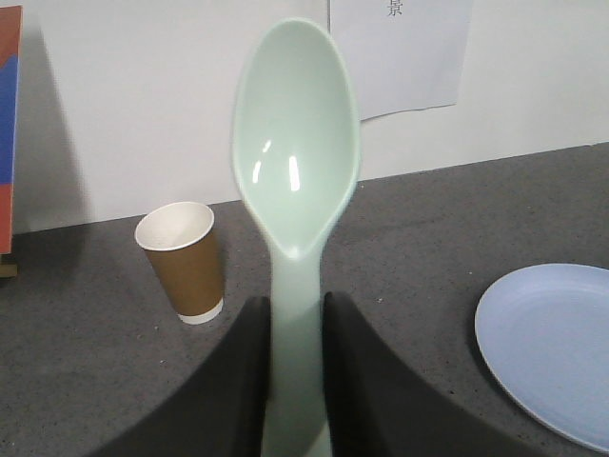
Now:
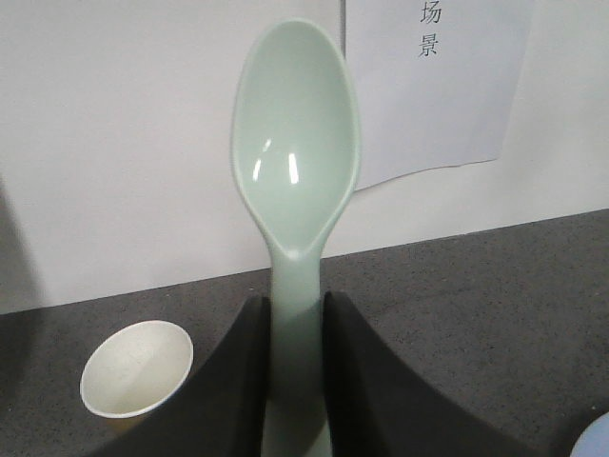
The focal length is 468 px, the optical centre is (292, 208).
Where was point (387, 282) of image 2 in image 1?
[365, 203]
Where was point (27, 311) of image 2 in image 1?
[76, 226]
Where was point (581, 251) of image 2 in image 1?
[522, 180]
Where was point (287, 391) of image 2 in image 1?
moved
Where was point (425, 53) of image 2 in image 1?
[393, 14]
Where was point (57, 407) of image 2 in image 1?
[107, 284]
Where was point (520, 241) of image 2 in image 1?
[475, 174]
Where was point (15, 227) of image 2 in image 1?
[72, 151]
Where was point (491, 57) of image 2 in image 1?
[444, 18]
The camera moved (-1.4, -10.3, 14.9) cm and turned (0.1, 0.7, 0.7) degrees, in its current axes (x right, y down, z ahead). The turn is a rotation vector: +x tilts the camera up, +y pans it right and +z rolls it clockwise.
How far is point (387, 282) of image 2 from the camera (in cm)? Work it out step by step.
In image 1: (365, 203)
Lens distortion: small
With the camera's turn undone = (365, 203) rotated by (-0.1, -0.7, -0.7) degrees = (359, 203)
Parallax in y = 203 - 282 = -79 px
Pixels from centre = 203 - 208 = -5 px
Depth = (focal length · move down - pixels from centre · move ahead) / parallax = (468 · (-10.3) - (-5) · 14.9) / (-79) = (-4820.4 - (-74.5)) / (-79) = -4745.9 / (-79) = 60.1 cm
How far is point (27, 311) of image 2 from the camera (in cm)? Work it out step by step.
In image 1: (76, 226)
Lens distortion: small
With the camera's turn undone = (76, 226) rotated by (-0.1, -0.7, -0.7) degrees = (69, 230)
Parallax in y = 230 - 311 = -81 px
Pixels from centre = 230 - 208 = 22 px
Depth = (focal length · move down - pixels from centre · move ahead) / parallax = (468 · (-10.3) - 22 · 14.9) / (-81) = (-4820.4 - 327.8) / (-81) = -5148.2 / (-81) = 63.6 cm
